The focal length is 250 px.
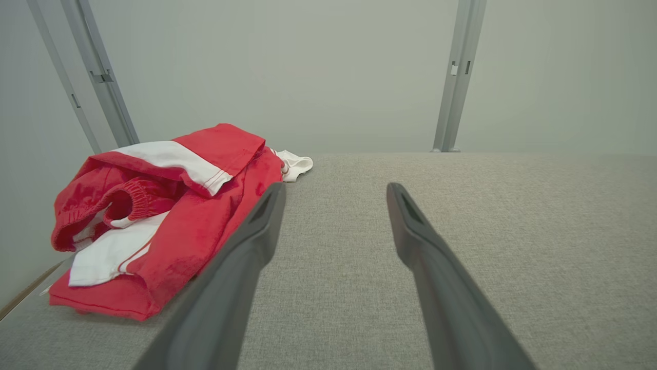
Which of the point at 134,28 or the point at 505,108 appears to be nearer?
the point at 134,28

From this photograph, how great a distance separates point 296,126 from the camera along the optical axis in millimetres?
796

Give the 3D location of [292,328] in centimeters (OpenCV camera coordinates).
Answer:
(-2.8, 12.1, 20.0)

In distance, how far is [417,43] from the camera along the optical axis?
0.672 metres

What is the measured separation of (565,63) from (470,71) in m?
0.279

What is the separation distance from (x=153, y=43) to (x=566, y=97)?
1.222 meters

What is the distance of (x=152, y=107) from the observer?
77.0cm

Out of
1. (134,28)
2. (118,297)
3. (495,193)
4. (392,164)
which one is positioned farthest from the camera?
(134,28)

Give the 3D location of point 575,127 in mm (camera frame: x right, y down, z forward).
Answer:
(804, -163, 781)

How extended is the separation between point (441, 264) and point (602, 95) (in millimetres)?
1087

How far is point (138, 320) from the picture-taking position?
0.685 ft

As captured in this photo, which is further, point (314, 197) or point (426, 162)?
point (426, 162)

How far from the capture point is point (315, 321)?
0.669ft

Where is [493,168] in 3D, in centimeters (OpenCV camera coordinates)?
(27.2, -1.5, 41.0)

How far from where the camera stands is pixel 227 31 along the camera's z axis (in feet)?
2.176

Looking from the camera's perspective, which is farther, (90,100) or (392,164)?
(90,100)

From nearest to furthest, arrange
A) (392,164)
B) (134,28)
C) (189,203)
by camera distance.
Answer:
(189,203), (392,164), (134,28)

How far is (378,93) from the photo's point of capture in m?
0.740

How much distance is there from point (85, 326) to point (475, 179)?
18.99 inches

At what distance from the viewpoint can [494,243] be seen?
0.262 meters

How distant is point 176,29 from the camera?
66.1cm

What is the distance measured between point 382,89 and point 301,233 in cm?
58.3

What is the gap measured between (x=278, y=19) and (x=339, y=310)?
0.699 metres
